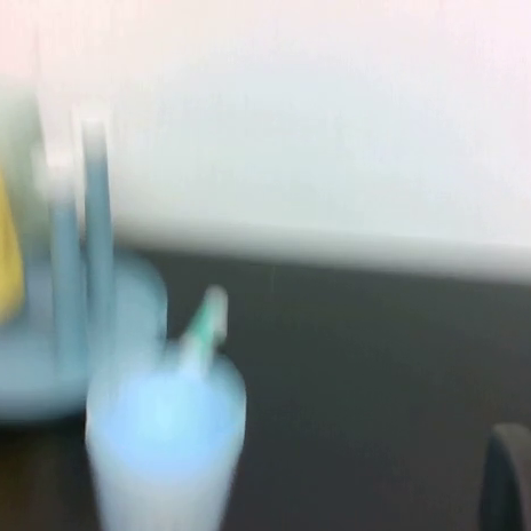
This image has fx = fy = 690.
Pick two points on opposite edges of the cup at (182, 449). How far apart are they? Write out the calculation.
Real span ~ 7.3 cm
Edges: (87, 449), (240, 449)
Span in pixels = 240 - 87 = 153 px
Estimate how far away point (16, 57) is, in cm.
60.1
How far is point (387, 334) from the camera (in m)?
0.547
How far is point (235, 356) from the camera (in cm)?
50.3
